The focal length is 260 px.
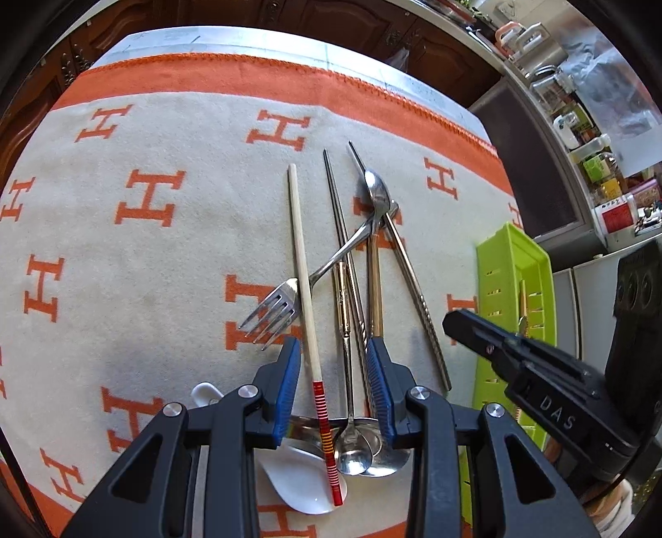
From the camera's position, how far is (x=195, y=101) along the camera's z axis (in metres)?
0.158

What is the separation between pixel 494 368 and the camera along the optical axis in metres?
0.111

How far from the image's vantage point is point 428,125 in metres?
0.261

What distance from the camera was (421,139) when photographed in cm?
24.6

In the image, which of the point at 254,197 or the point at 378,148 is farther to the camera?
the point at 378,148

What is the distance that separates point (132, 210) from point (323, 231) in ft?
0.442

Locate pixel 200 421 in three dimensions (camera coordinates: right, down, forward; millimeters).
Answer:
(-42, 46, 66)

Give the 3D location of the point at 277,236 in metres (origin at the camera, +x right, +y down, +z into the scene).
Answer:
(-0.033, -0.029, 0.159)

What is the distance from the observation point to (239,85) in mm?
177

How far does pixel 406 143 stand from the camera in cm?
23.2

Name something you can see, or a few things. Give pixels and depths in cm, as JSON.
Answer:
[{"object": "white ceramic spoon", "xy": [298, 475], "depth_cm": 12.1}, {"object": "twisted metal chopstick", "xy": [418, 298], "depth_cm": 18.4}, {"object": "tray", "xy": [509, 282], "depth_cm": 18.3}, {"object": "gold-handled spoon", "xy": [374, 289], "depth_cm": 17.0}, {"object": "fork", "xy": [272, 311], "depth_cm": 14.7}]

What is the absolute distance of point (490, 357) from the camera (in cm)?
11.8

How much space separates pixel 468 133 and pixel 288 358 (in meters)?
0.412

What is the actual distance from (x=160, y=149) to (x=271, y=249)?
0.393ft

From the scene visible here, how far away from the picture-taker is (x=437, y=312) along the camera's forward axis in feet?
0.632

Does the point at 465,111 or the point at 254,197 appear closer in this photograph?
the point at 254,197

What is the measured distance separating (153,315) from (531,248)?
354mm

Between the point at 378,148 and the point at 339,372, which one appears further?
the point at 378,148
